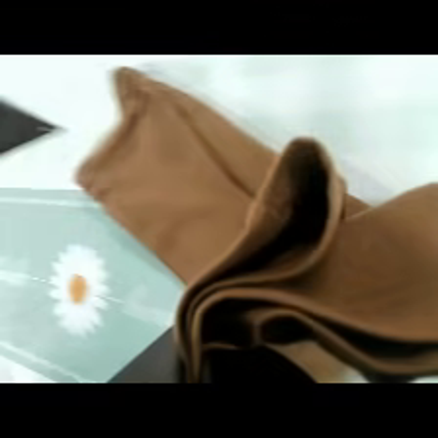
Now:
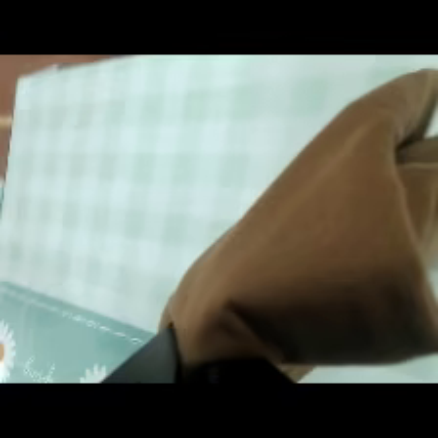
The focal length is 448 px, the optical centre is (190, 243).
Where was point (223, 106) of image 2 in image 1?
out of view
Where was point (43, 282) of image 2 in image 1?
[20, 178]
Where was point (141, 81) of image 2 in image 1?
out of view
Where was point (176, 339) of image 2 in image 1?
on the gripper
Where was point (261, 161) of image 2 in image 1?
out of view
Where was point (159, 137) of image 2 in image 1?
out of view
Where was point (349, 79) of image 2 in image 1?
out of view
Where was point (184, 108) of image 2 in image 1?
out of view
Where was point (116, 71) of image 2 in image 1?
out of view
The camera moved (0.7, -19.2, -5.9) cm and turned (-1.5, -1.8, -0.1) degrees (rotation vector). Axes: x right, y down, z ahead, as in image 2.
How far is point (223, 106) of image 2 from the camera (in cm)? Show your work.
In image 1: out of view, so can't triangulate
Estimated depth ≈ 53.6 cm
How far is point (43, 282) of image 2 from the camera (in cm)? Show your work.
In image 1: (20, 178)
Lens distortion: small
With the camera's turn undone = (20, 178) rotated by (1.5, 1.8, 0.1) degrees = (35, 166)
Disparity in y = 166 - 282 = -116 px
Pixels from centre = 166 - 243 = -77 px
Depth = (focal length · move down - pixels from centre · move ahead) / disparity = (448 · (-19.2) - (-77) · (-5.9)) / (-116) = (-8601.6 - 454.3) / (-116) = -9055.9 / (-116) = 78.1 cm
